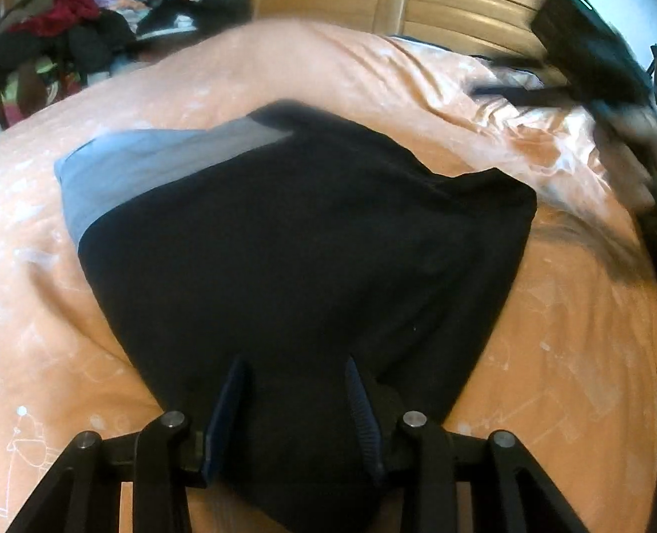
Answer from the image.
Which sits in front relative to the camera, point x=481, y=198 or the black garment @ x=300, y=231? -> black garment @ x=300, y=231
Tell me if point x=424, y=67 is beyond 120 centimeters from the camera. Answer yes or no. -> No
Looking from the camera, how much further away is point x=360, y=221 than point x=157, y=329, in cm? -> 5.9
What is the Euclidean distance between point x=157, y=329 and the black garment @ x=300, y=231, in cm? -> 8.3
